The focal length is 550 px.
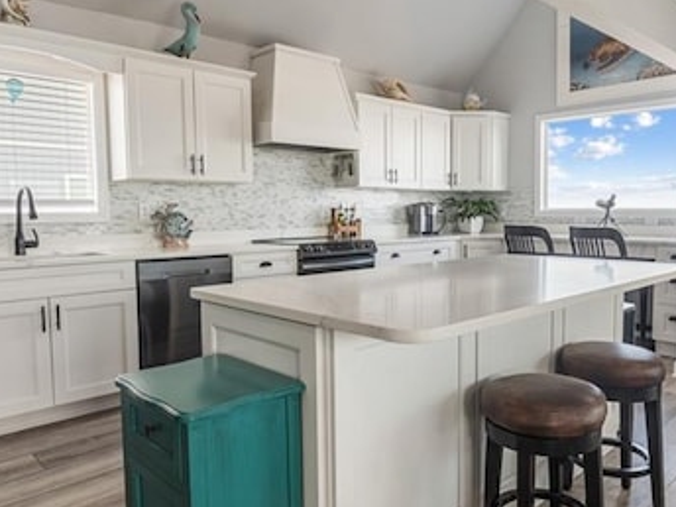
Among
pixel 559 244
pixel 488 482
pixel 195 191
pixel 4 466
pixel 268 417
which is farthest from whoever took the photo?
pixel 559 244

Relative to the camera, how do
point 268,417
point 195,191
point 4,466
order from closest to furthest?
point 268,417 < point 4,466 < point 195,191

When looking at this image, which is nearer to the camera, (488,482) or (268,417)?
(268,417)

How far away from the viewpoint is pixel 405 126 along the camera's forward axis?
5446 millimetres

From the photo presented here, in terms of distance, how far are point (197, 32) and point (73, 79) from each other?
2.92 ft

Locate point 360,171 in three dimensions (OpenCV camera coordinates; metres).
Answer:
(0.23, -0.77, 5.10)

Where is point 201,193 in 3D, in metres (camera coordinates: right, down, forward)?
(-1.05, -0.47, 4.32)

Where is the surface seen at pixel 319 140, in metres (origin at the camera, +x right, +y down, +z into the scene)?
(-0.14, -0.95, 4.56)

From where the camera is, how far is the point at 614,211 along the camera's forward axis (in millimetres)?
5064

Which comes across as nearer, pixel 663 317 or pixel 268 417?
pixel 268 417

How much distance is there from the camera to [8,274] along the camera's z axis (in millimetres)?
3045

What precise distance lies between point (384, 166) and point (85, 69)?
268 cm

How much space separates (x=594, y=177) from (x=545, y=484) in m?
3.86

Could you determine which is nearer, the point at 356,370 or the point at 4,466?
the point at 356,370

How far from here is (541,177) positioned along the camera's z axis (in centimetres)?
570

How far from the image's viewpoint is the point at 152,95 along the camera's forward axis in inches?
148

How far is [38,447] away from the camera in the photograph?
2957mm

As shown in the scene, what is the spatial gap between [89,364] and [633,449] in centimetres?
290

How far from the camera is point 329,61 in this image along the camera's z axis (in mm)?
4624

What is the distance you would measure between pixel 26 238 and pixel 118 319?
2.55ft

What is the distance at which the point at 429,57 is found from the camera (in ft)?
18.5

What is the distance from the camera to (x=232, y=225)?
14.9 ft

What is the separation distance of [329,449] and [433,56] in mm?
5016
